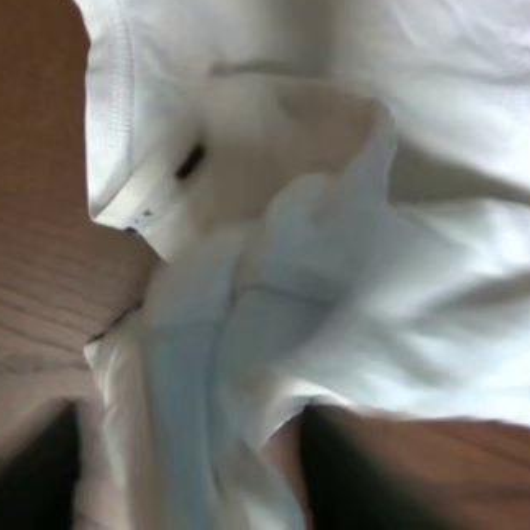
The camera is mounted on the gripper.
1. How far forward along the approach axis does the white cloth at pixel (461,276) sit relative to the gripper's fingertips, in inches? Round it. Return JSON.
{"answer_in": 5}
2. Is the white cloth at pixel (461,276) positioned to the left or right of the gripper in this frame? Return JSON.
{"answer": "right"}
